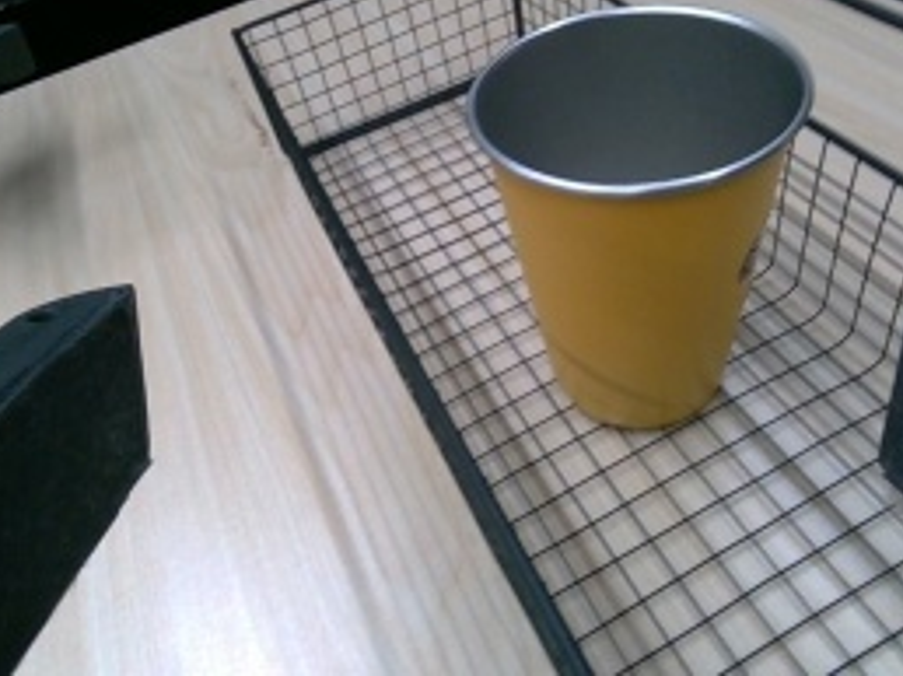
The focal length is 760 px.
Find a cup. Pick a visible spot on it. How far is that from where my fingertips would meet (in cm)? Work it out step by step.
Where the fingertips would meet: pixel (496, 300), depth ≈ 11.2 cm
Cup: pixel (642, 239), depth ≈ 17.8 cm
Forward = object depth - fingertip depth = 17.8 - 11.2 = 6.6 cm
Right of the fingertips ≈ 3.9 cm
Down from the fingertips ≈ -1.0 cm
Distance = sqrt(forward^2 + right^2 + down^2) = sqrt(6.6^2 + 3.9^2 + (-1.0)^2) = 7.7 cm
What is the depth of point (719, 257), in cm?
18.8
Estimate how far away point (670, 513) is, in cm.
23.0
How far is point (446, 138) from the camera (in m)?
0.395
